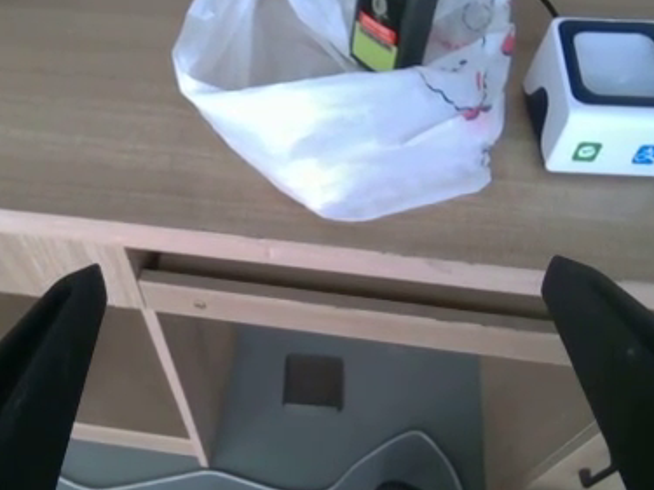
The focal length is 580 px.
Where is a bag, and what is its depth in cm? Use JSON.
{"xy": [367, 140], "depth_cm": 38.1}
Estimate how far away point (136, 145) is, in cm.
46.7
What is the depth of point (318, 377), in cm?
112.4
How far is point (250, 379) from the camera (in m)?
1.127
